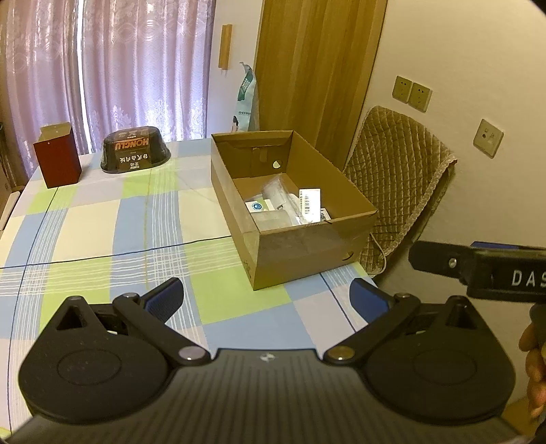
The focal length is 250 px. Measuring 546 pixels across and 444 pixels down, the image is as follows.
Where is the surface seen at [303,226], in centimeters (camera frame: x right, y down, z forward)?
(4.9, 1.2, 34.3)

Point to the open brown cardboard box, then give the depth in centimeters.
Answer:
(290, 205), 46.2 centimeters

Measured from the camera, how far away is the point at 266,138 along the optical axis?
599 millimetres

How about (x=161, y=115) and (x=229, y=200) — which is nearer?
(x=229, y=200)

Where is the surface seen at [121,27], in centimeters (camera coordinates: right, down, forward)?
(-83.6, -108.9, 96.8)

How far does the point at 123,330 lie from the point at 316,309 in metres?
0.35

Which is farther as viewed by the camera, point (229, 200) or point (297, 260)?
point (229, 200)

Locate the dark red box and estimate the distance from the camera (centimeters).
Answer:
(57, 161), 48.5 centimeters

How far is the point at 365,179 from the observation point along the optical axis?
942 mm

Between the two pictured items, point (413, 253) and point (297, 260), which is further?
point (297, 260)

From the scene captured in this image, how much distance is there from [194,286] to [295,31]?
799 millimetres

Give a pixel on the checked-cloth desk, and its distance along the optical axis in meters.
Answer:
[102,222], 0.467 meters

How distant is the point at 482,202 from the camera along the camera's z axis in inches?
22.03

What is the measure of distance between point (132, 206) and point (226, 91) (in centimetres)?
80.6

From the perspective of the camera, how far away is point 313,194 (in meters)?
0.46

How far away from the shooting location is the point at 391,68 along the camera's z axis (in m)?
0.77

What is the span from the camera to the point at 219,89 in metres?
1.17

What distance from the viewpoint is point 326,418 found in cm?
3.8

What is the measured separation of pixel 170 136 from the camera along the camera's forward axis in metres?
1.55

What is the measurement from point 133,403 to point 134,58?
5.446ft
